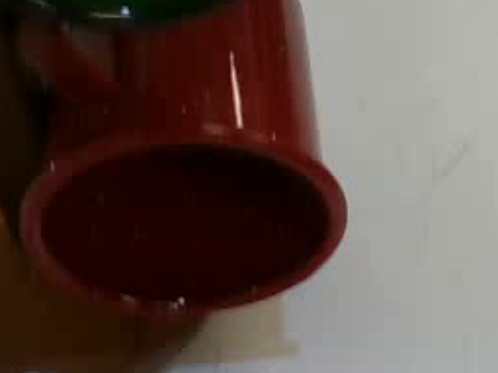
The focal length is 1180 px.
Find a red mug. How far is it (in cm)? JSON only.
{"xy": [182, 198], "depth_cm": 41.4}
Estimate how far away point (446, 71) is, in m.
0.493
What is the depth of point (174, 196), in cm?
41.4
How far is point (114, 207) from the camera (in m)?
0.406
